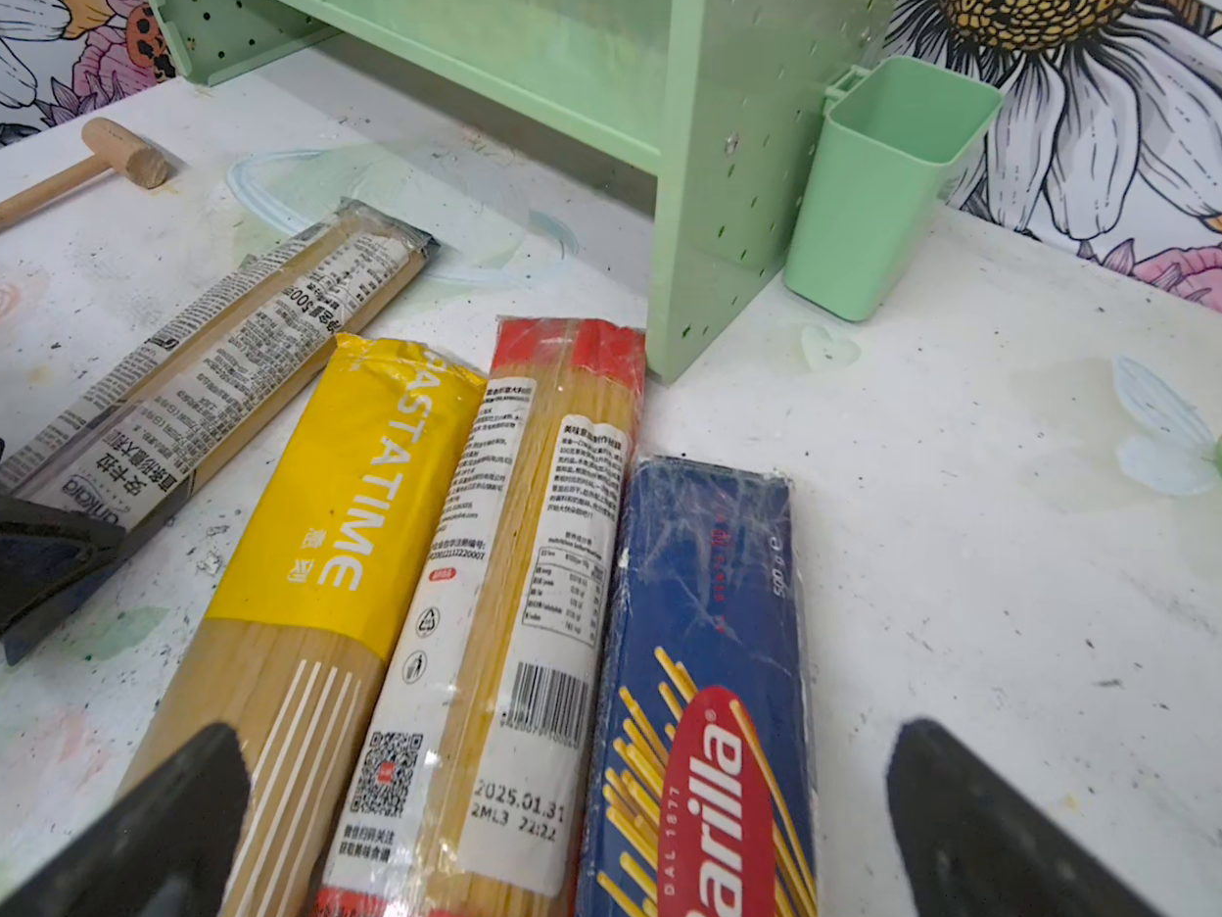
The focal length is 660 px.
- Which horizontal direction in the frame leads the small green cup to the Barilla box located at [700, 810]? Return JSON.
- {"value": "left"}
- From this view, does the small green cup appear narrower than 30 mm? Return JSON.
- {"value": false}
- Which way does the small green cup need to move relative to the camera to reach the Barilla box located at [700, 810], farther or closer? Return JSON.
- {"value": "closer"}
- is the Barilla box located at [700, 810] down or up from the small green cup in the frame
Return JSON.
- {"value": "down"}
